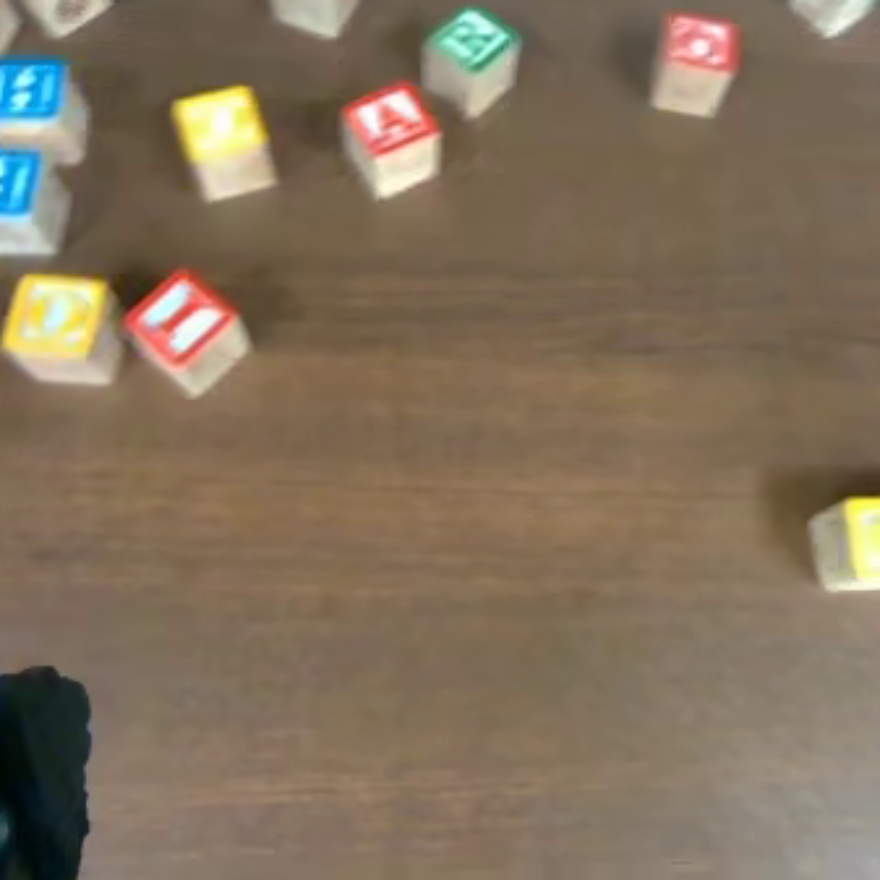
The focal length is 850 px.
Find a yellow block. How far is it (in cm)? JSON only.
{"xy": [61, 304], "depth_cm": 30.8}
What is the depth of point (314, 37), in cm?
40.1
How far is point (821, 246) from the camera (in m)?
0.390
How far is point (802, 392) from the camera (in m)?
0.362
